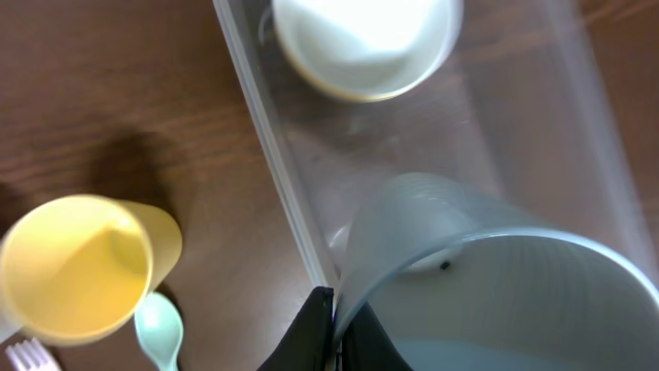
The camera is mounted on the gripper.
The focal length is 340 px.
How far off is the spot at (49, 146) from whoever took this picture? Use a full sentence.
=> The range from the camera to the spot at (49, 146) is 0.245 meters.
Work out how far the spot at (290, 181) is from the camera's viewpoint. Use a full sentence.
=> The camera sees the spot at (290, 181) at a depth of 0.265 meters.
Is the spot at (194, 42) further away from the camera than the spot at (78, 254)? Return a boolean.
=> True
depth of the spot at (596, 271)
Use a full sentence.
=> The distance between the lens and the spot at (596, 271) is 0.110 meters.
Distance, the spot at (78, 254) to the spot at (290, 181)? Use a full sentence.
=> The distance from the spot at (78, 254) to the spot at (290, 181) is 0.146 meters.
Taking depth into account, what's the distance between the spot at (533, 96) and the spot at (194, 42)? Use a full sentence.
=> The direct distance between the spot at (533, 96) and the spot at (194, 42) works out to 0.285 meters.
